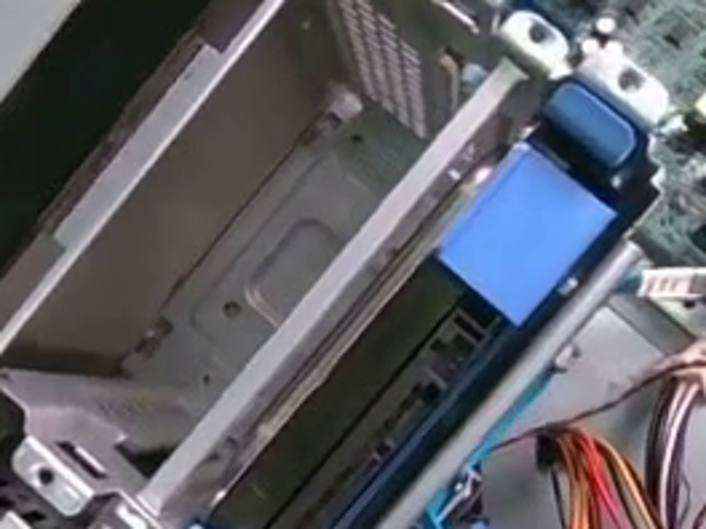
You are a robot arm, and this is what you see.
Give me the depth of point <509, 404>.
20.3cm
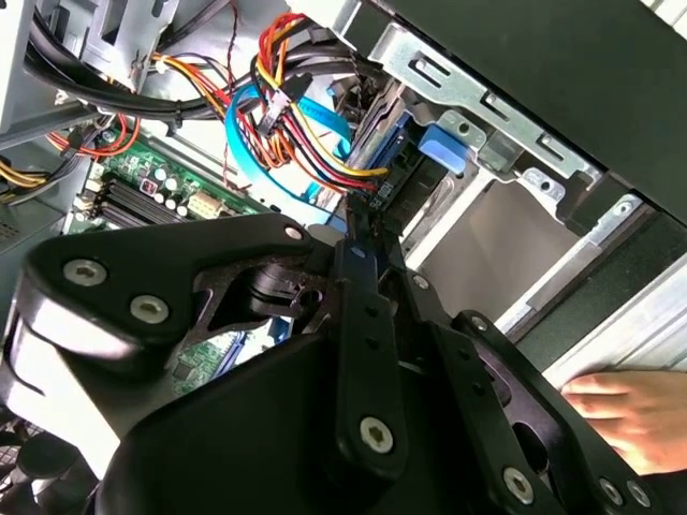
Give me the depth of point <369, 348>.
8.2cm
